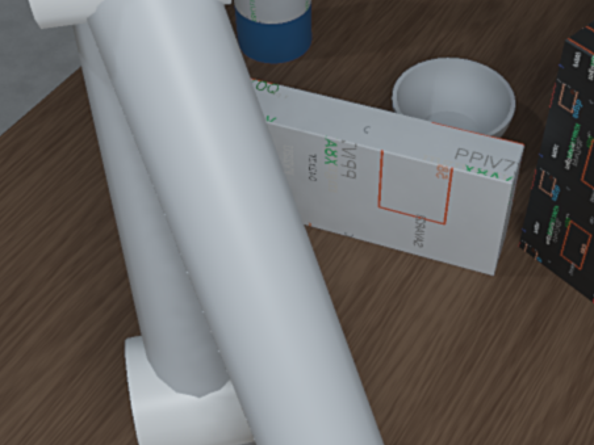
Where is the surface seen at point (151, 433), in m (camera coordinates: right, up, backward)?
(-0.065, -0.094, -0.457)

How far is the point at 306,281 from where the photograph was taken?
1.167ft

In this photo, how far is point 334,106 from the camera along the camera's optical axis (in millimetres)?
634

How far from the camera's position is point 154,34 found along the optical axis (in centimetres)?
32.4

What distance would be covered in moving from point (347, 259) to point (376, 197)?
52mm

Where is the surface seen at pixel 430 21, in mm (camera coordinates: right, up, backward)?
(110, 166, -828)

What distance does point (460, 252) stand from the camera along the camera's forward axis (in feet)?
2.144

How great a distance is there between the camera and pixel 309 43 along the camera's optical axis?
80.8 centimetres

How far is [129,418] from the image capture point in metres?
0.600

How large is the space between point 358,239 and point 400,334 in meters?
0.080

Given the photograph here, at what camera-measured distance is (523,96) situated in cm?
76.8

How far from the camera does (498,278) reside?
2.158 feet

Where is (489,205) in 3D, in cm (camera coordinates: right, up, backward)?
(11.7, 1.0, -61.1)

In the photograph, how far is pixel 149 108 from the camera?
33.3cm
